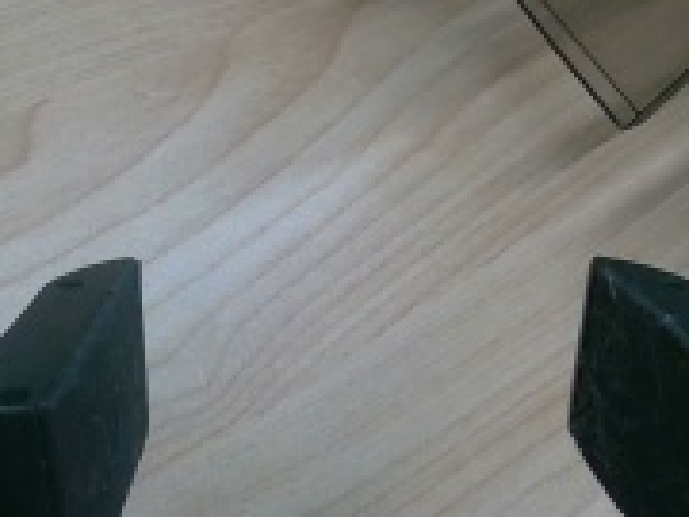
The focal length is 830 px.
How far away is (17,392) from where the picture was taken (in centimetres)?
7.5

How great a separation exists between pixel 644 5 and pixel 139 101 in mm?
110

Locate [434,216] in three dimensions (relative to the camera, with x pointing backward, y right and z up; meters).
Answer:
(-0.193, 0.020, 0.009)

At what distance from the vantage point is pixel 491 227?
19.6 cm

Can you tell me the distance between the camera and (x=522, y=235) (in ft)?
0.647

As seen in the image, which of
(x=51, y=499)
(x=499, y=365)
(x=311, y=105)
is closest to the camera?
(x=51, y=499)

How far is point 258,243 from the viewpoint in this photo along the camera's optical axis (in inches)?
6.91

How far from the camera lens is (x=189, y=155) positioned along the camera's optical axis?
7.25 inches

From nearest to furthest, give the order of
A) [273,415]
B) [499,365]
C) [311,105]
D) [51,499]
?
[51,499]
[273,415]
[499,365]
[311,105]

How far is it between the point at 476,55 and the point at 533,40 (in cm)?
2.1

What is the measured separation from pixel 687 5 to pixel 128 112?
11.8 cm

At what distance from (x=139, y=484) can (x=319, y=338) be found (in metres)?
0.046

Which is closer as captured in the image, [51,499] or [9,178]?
[51,499]

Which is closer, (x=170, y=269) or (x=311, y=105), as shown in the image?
(x=170, y=269)

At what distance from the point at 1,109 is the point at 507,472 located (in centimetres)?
12.9

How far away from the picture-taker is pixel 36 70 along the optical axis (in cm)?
18.6

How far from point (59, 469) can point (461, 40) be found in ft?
0.609

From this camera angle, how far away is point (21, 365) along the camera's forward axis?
0.080m

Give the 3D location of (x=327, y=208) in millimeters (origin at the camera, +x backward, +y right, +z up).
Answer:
(-186, -4, 11)

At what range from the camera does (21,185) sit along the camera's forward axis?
168mm

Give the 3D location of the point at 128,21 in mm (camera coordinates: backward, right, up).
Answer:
(-203, -52, 57)

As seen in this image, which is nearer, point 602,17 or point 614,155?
point 602,17

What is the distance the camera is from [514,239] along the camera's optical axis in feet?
0.641
